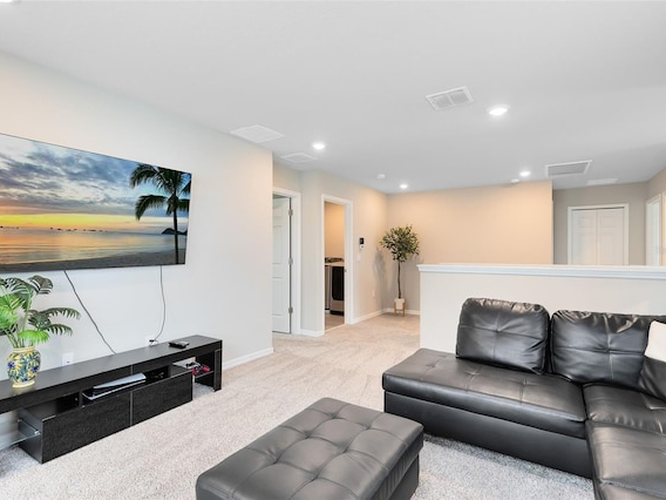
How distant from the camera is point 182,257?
3.28 m

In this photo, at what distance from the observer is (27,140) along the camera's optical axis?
224cm

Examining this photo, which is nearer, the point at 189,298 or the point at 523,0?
the point at 523,0

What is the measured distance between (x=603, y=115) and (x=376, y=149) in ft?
7.05

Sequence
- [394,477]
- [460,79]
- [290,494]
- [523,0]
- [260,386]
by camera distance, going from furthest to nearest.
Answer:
[260,386] → [460,79] → [523,0] → [394,477] → [290,494]

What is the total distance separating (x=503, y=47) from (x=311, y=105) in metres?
1.47

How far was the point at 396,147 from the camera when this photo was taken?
14.0 ft

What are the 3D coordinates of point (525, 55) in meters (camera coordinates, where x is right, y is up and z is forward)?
(1.20, 1.21, 2.30)

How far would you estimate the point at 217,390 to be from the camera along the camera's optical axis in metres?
3.17

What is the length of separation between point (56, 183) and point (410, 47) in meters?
2.47

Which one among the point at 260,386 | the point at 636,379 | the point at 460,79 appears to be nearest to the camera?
the point at 636,379

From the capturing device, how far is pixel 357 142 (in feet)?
13.3

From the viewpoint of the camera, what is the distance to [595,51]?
2248mm

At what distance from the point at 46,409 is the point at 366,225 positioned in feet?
17.3

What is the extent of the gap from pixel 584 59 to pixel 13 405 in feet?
13.0

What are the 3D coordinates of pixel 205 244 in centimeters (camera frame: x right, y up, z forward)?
(-127, 5, 357)

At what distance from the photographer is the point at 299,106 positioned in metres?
3.06

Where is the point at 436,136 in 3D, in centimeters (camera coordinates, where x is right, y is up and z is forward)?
(109, 120, 387)

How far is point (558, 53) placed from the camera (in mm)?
2273

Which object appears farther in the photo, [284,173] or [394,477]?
[284,173]

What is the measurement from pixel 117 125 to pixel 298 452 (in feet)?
9.10

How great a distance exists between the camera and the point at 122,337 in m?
2.87

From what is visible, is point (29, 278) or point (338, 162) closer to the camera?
point (29, 278)
